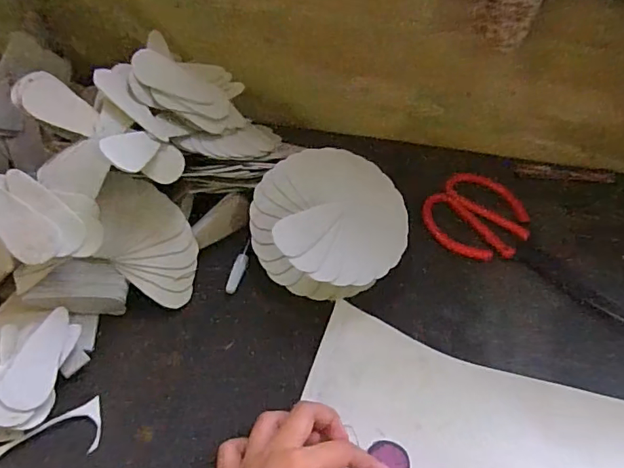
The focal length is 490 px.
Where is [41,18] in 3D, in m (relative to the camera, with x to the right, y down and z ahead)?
(-0.256, -0.205, 0.467)

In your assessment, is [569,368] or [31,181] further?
[569,368]

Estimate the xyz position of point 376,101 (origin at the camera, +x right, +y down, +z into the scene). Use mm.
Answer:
(68, -138, 500)

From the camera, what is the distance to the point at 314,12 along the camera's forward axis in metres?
0.462

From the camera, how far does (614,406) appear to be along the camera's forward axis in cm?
35.6

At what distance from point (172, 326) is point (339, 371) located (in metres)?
0.141

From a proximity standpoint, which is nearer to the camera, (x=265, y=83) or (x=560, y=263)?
(x=560, y=263)

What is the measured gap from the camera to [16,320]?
0.366 meters

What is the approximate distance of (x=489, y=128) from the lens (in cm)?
49.2

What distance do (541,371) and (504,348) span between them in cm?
3.2

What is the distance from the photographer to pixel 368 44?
46.8 cm

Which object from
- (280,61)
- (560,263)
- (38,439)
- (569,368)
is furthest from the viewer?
(280,61)

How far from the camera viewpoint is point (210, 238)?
0.435m

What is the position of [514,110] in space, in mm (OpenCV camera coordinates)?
(201, -123, 474)

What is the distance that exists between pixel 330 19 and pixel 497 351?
33.8 cm

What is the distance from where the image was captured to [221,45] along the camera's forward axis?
0.482m

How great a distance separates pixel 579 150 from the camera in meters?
0.487

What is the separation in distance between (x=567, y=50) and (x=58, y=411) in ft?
1.649

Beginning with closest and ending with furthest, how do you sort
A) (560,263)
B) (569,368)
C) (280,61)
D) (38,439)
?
(38,439)
(569,368)
(560,263)
(280,61)

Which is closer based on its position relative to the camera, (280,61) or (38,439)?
(38,439)

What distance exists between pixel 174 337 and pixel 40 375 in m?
0.094

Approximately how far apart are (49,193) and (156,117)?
100mm

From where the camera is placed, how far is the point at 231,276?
42.8 cm
